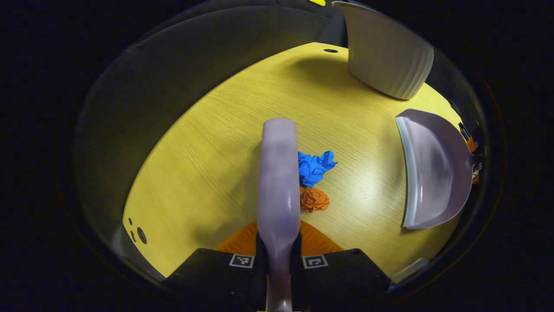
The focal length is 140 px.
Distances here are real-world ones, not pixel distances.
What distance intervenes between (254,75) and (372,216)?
38.6 centimetres

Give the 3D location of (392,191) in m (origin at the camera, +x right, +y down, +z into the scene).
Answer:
(0.158, 0.051, 0.135)

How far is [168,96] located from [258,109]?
0.633 ft

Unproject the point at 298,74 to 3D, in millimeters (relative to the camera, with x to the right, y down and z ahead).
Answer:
(48, -212, 254)

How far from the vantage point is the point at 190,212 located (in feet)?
0.53

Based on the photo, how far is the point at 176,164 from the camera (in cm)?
20.2

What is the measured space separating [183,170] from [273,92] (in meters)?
0.23

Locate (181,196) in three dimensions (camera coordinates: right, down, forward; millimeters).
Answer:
(-150, 67, 175)

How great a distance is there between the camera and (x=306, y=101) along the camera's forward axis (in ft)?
0.71

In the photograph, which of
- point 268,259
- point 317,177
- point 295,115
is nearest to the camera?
point 268,259

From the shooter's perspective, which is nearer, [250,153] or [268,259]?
[268,259]

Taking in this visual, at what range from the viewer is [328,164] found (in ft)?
0.48

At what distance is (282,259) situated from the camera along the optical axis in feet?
0.28

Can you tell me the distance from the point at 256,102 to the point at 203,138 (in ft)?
0.38

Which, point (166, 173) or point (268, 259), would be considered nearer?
point (268, 259)

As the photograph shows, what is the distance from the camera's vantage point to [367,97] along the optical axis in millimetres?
205

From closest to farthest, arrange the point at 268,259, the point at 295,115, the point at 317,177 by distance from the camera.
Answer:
the point at 268,259 < the point at 317,177 < the point at 295,115

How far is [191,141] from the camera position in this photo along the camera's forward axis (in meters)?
0.21

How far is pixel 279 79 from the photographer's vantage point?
253 millimetres

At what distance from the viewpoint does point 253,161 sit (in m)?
0.18

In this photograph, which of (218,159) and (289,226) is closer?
(289,226)

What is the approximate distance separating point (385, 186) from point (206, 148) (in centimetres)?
27.5

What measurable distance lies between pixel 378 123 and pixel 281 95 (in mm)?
181
